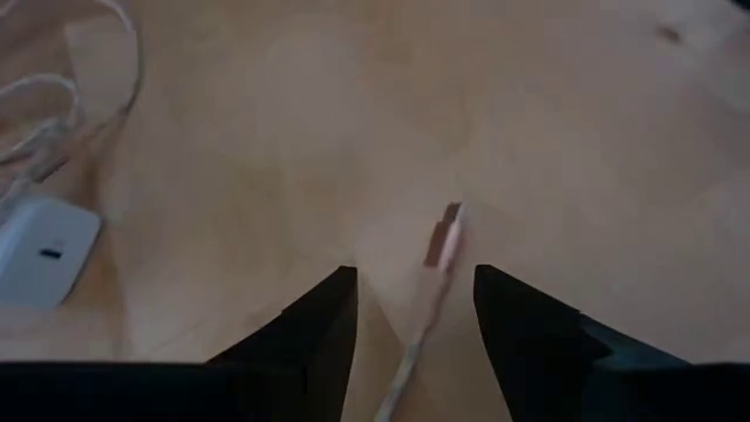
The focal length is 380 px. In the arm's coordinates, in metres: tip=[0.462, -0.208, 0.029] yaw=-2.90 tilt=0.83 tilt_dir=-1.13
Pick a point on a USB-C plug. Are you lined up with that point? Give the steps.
USB-C plug: pixel (445, 232)
Spot straight below the gripper: (421, 297)
Error right in the image ≈ 0.011 m
Error up in the image ≈ 0.022 m
Image right, in the arm's axes = (cos(yaw), sin(yaw)) = (cos(-2.90), sin(-2.90)) = (-0.971, -0.239)
Image up, in the arm's axes = (-sin(yaw), cos(yaw)) = (0.239, -0.971)
Move = error right × image right + error up × image up = 0.011 × (-0.971, -0.239) + 0.022 × (0.239, -0.971) = (-0.005, -0.024) m
New position = tip + move = (0.462, -0.208) + (-0.005, -0.024) = (0.457, -0.232) m
Length of the move = √((-0.005)² + (-0.024)²) = 0.025 m
Lined up (within 0.02 m)? 0.025 ≥ 0.02, so no
